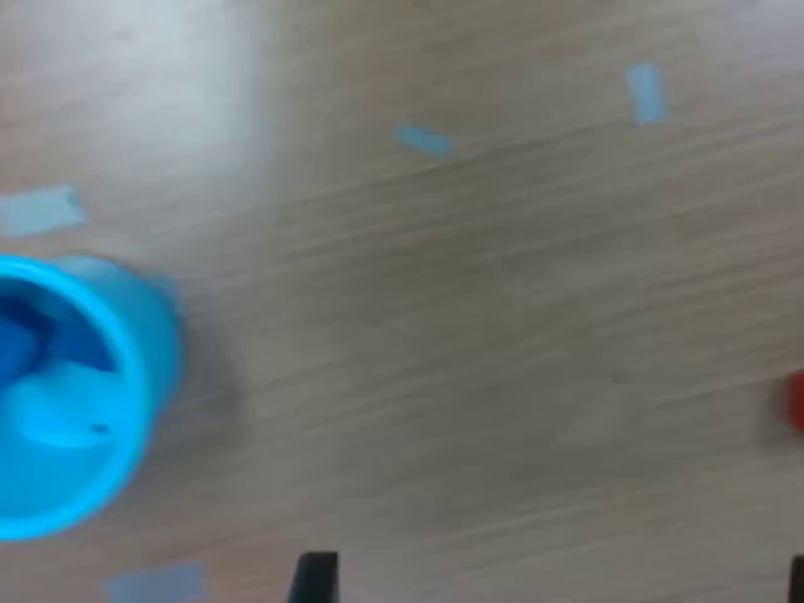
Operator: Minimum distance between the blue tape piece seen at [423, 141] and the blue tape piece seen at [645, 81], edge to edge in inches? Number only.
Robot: 3
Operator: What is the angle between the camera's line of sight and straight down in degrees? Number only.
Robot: 11
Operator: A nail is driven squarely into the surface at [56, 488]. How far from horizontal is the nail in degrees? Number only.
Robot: 3
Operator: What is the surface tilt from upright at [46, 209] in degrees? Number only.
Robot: 89
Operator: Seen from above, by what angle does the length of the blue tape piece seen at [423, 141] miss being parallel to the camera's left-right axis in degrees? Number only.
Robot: 17
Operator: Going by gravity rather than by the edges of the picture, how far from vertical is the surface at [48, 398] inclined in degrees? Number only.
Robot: 86
